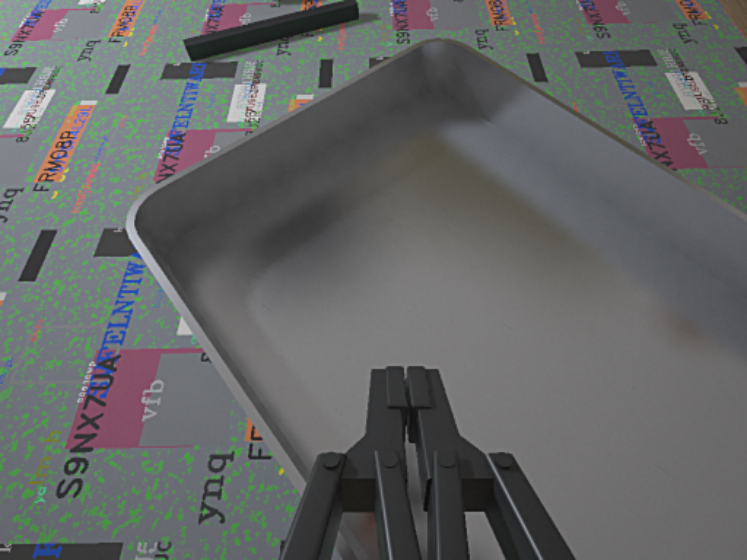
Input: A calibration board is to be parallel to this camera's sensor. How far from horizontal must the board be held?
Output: 29 deg
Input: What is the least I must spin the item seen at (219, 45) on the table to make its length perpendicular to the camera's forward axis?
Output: 22 deg
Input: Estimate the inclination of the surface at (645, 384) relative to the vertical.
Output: 90 deg
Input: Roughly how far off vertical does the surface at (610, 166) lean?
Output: 0 deg
